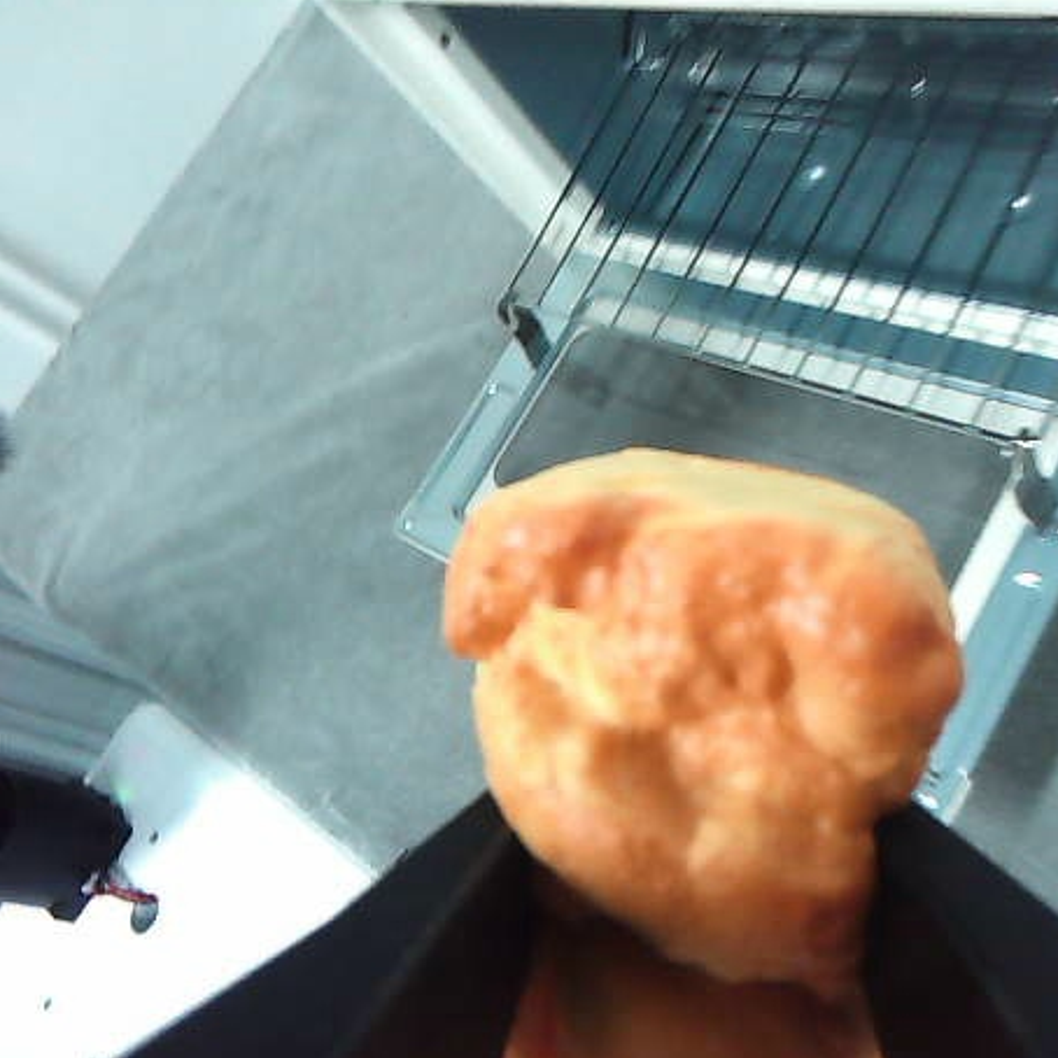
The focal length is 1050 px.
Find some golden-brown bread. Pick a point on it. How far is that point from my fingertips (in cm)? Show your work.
Where the fingertips would meet: at (696, 796), depth ≈ 12.3 cm
Golden-brown bread: at (711, 642), depth ≈ 8.9 cm
Forward = object depth − fingertip depth = 8.9 − 12.3 = -3.4 cm
Right of the fingertips ≈ 0.1 cm
Down from the fingertips ≈ -2.1 cm
Straight-line distance = √(forward² + right² + down²) = √((-3.4)² + 0.1² + (-2.1)²) = 4.0 cm
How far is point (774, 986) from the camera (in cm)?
9.6
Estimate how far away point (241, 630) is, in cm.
57.3
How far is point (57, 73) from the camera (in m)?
1.312
